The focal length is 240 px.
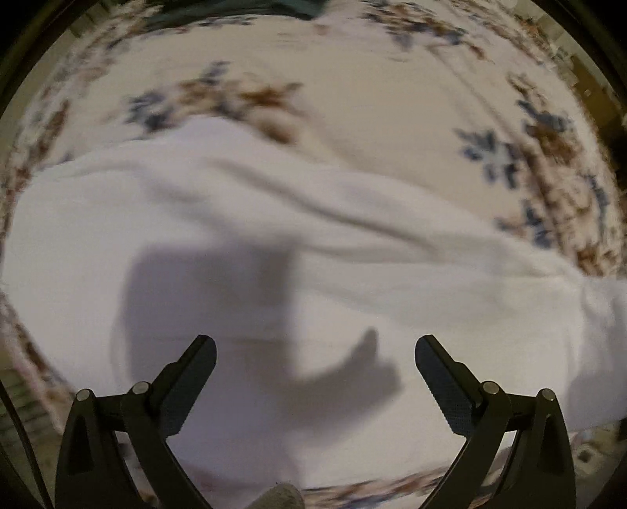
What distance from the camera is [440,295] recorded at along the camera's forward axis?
15.7cm

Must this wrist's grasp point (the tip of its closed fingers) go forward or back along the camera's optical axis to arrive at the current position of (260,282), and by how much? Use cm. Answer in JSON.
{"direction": "forward", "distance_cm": 2.6}

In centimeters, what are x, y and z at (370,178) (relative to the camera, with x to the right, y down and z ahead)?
(4.0, -6.3, 16.2)

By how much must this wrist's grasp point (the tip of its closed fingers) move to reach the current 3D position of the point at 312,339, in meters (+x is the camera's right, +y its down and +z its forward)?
(-0.002, 0.014, 0.023)

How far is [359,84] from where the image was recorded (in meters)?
0.17

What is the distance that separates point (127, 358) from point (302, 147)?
0.23 metres

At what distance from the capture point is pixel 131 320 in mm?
151

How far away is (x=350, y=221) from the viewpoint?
16.1cm

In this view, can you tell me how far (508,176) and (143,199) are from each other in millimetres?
322

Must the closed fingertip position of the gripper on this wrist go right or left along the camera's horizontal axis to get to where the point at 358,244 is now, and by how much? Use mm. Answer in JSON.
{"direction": "right", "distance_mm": 29}

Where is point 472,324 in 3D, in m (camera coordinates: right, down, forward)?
(0.123, 0.046, 0.155)

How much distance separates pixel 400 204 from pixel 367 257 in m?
0.05

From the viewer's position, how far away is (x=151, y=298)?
0.15m

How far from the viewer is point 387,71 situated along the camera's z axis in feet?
0.55

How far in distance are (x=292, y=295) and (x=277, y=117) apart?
138mm

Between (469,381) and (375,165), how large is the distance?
0.15 meters

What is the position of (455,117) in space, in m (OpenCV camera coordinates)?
(0.127, -0.135, 0.160)

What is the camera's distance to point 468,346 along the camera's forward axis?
0.15m

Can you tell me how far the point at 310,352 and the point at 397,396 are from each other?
7.2 cm

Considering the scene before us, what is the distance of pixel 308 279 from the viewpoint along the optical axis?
0.517ft

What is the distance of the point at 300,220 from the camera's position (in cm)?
16.1

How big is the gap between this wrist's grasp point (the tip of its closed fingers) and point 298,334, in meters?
0.03
